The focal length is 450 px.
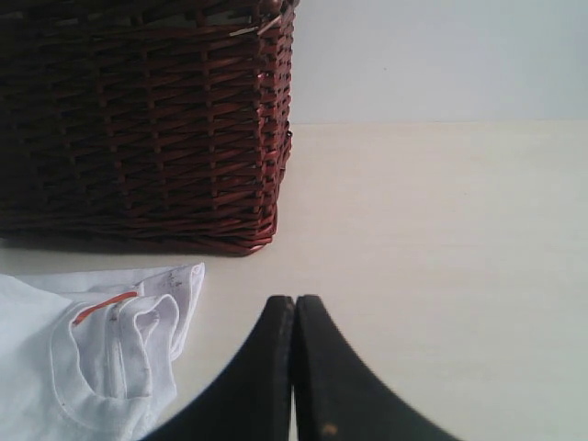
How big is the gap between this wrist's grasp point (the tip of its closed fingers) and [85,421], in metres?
0.196

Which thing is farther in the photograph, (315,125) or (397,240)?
(315,125)

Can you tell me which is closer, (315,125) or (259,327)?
(259,327)

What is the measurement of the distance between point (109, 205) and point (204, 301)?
11.8 cm

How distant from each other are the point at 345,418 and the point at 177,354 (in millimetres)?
279

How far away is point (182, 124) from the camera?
345 millimetres

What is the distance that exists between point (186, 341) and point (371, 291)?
0.495 feet

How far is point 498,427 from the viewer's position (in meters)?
0.277

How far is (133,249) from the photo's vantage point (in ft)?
1.384

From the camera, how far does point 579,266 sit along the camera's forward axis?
39.3 centimetres

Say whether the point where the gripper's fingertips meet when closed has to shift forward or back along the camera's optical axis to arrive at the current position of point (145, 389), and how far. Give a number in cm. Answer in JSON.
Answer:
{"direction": "forward", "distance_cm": 14.8}

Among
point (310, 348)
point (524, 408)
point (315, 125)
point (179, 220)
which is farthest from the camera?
point (315, 125)

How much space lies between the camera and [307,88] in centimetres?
62.5

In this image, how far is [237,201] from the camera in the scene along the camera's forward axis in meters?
0.388

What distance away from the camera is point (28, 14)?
303 millimetres

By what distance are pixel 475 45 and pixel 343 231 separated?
331 mm

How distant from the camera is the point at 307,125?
0.642 m

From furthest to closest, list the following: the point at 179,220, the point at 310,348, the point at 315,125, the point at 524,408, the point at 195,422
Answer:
the point at 315,125 → the point at 179,220 → the point at 524,408 → the point at 310,348 → the point at 195,422

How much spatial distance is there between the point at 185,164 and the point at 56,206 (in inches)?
5.00

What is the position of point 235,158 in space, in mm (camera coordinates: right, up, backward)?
(-46, 35, -363)

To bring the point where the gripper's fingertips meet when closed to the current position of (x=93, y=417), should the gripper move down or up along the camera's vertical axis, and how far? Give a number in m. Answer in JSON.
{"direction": "down", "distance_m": 0.087}

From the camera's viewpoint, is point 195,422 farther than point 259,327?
No

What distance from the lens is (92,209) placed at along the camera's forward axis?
396mm

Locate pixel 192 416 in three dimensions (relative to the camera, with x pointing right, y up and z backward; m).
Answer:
(-0.015, -0.031, -0.066)

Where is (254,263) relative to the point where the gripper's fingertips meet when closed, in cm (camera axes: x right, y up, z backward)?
(-3.4, -2.2, -28.3)

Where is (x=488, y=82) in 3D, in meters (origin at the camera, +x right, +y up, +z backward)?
(0.264, 0.162, -0.616)

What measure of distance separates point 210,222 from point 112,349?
141 millimetres
